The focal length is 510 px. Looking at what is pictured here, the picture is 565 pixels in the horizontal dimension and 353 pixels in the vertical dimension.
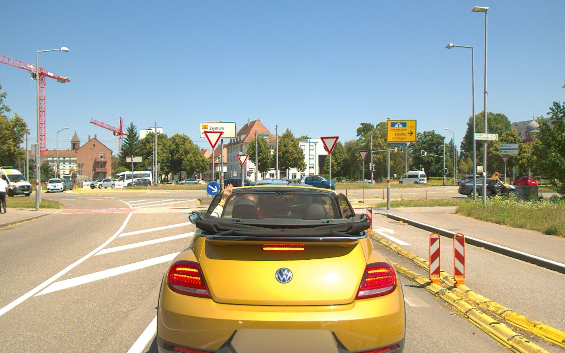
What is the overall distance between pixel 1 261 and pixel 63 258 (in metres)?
1.21

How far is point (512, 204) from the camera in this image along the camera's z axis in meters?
19.8

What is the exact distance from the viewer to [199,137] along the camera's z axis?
2484 centimetres

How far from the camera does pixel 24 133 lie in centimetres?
3677

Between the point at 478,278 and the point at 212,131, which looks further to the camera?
the point at 212,131

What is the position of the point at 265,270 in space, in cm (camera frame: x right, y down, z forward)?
(-11, 59, 331)

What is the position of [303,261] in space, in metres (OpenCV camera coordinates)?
(0.14, 0.54, 3.38)

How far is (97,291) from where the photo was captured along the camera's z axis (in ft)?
22.9

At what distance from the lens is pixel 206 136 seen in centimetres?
2125

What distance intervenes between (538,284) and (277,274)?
19.2ft

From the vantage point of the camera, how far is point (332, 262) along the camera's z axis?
337cm

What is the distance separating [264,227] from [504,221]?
14.2m

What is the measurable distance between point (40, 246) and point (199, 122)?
43.8 feet

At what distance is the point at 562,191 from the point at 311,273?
2432 cm

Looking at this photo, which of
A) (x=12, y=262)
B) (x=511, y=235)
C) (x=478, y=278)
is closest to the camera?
(x=478, y=278)

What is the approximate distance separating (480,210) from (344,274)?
16.6 m

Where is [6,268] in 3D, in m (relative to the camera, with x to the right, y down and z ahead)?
(-5.03, 1.60, 9.25)

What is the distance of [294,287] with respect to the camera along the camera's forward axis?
3277 mm

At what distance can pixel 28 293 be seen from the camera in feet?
22.9

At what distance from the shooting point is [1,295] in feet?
22.6

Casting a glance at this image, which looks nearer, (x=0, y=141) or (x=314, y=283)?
(x=314, y=283)

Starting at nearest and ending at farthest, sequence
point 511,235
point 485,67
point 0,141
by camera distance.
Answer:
point 511,235 < point 485,67 < point 0,141
